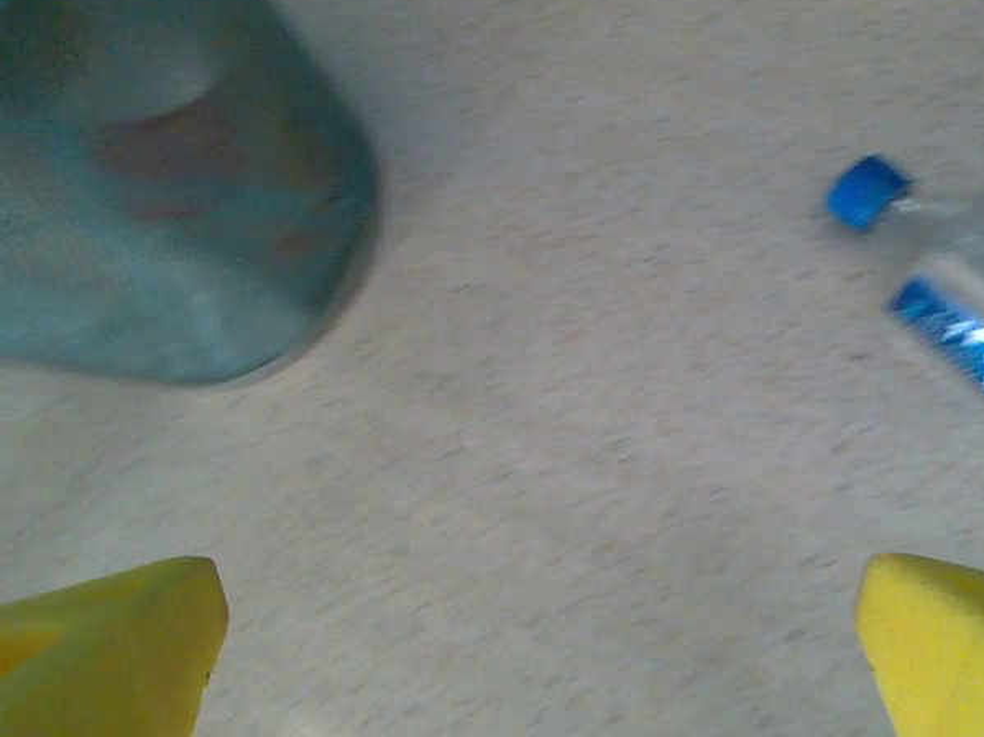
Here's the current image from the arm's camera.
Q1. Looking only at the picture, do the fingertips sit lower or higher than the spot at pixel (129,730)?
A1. The fingertips are higher in the picture.

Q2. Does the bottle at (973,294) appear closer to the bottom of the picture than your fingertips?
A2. No.

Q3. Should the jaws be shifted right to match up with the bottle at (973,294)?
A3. Yes

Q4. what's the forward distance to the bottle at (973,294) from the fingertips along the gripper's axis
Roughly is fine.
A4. 16 cm from the fingertips.

